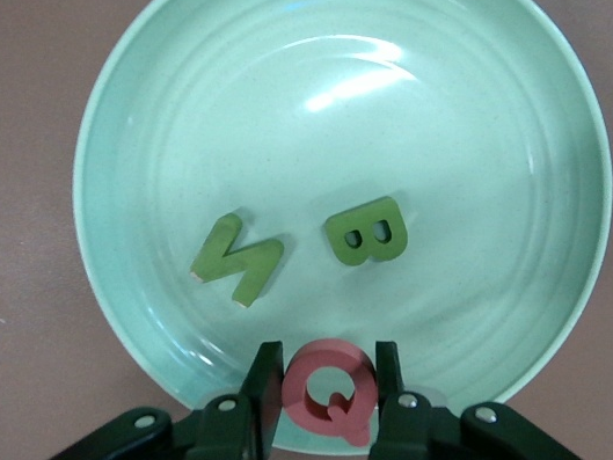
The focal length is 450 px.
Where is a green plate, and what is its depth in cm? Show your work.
Location: (158, 73)
Edges: (74, 163), (611, 172)
Apparent span = sqrt((611 - 74)^2 + (172 - 163)^2) = 537 px
True span: about 19.3 cm
Distance = focal length * true span / apparent span = 450 * 19.3 / 537 = 16.2 cm
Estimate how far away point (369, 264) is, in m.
0.191
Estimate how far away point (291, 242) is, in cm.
18.9
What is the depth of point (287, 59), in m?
0.176
